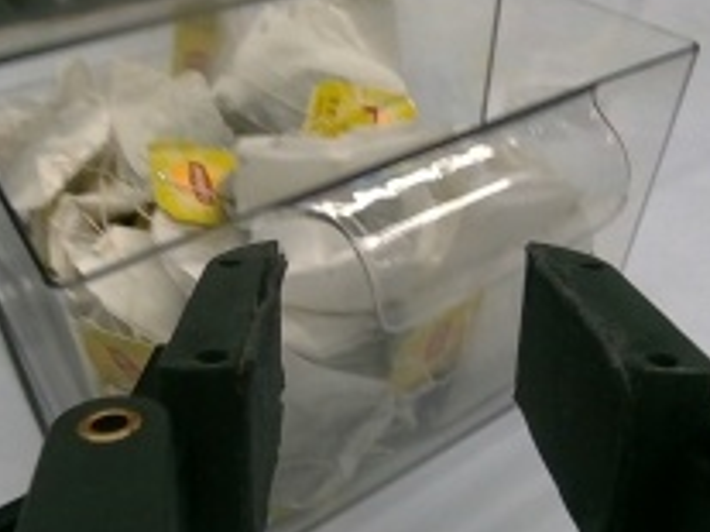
How far into the scene is the point at [5, 434], counting from the camera?
=> 8.3 inches
How far into the scene is the point at [526, 87], counting from the camera?
=> 8.3 inches
How far into the scene is the point at [704, 420], counting from the camera?
=> 2.7 inches
How far into the scene is the point at [457, 63], counting from the camera?
=> 8.8 inches
How far into the scene is the point at [461, 108], counting from the camera?
=> 9.0 inches
